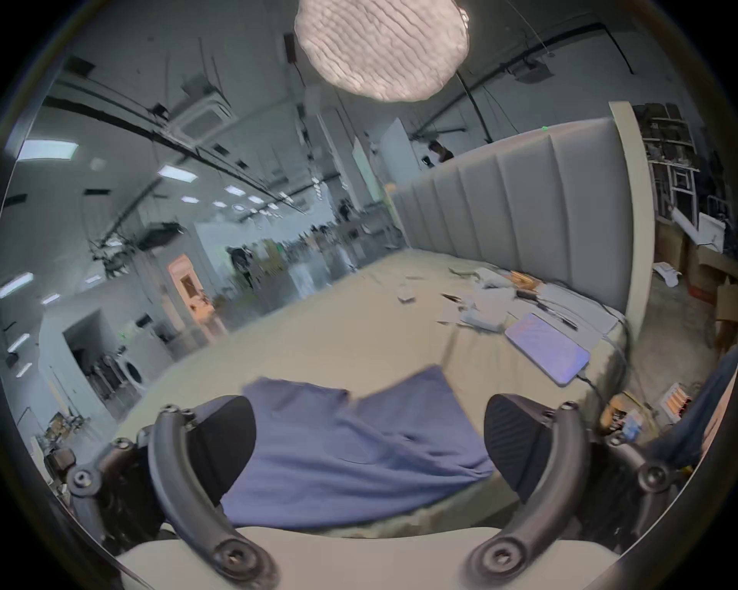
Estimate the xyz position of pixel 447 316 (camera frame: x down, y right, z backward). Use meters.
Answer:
(0.052, 0.191, -0.511)

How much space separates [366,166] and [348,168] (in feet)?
7.002

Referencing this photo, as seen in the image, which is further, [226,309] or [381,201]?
[226,309]

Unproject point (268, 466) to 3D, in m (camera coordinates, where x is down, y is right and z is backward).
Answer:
(0.300, -0.177, -0.278)

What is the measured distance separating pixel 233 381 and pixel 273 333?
0.972 ft

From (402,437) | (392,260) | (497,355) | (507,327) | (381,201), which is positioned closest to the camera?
(402,437)

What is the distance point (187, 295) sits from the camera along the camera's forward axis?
19.449ft

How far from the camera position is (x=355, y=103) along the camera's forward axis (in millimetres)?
5551

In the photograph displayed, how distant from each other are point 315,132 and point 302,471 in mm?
8465

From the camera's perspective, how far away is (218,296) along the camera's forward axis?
20.628 feet

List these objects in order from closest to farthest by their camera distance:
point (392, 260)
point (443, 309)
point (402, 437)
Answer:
point (402, 437) → point (443, 309) → point (392, 260)

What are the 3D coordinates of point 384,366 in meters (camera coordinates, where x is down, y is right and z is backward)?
(0.150, 0.032, -0.442)

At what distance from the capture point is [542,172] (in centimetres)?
31.2

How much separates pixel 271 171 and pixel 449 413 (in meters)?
8.722

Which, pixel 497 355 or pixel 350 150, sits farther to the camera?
pixel 350 150

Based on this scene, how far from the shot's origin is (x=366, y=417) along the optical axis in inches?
12.64

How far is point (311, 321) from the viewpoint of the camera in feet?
2.721

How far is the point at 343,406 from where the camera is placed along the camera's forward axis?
0.368 metres

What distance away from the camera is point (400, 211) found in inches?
44.10

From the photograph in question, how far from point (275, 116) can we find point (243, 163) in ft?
7.026

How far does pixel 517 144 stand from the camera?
333 mm

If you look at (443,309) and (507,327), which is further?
(443,309)

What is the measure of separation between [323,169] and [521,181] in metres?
8.190
